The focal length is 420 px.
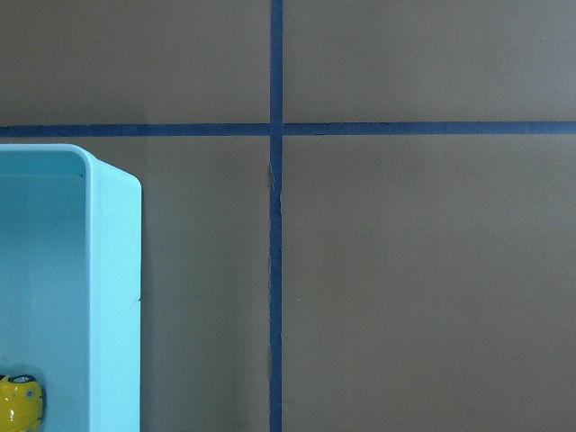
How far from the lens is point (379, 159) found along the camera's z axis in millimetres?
349

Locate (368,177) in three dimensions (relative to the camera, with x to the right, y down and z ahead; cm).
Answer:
(6.7, -3.1, 35.0)

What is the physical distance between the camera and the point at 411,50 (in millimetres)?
348

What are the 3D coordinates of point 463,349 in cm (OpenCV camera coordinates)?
(14.6, 11.4, 35.0)

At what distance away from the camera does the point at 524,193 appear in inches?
13.69

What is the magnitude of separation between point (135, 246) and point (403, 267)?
221 millimetres

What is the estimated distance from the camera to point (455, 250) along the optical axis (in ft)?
1.146

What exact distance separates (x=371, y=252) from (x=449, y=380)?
12.6 centimetres

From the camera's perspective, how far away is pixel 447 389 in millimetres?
350

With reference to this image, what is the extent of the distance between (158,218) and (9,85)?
17.2 centimetres

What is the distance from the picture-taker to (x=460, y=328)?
1.148ft

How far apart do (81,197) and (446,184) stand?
0.307m

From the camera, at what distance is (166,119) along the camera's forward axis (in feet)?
1.155

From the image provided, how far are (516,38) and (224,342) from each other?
354 millimetres

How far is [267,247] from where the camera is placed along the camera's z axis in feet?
1.154

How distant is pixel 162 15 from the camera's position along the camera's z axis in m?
0.351

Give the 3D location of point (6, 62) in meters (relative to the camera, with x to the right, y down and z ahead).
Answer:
(-0.242, -0.130, 0.354)

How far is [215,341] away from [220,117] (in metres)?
0.190
